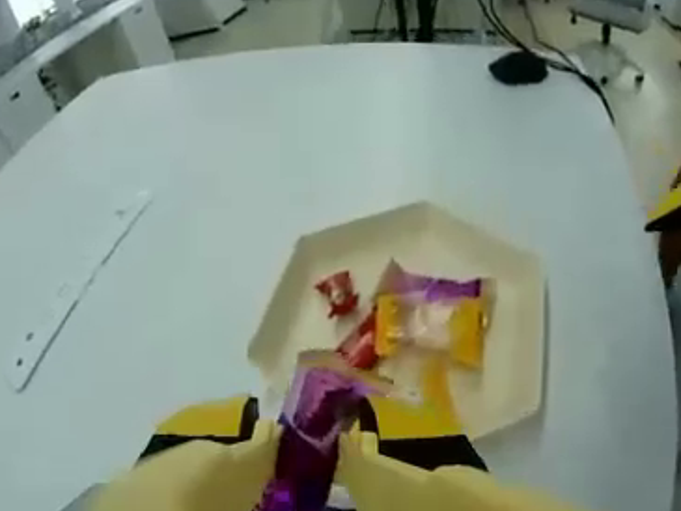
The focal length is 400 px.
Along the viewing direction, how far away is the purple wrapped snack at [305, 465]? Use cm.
Somewhere near 11.5 cm.
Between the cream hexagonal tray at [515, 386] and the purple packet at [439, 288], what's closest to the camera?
Should be the cream hexagonal tray.
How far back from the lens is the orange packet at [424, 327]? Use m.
Somewhere near 0.257 m.
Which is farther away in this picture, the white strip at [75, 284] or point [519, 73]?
Point [519, 73] is more distant.
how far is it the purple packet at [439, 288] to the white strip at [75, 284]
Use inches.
I get 15.1 in.
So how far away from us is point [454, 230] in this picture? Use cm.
Point [454, 230] sits about 31.5 cm away.
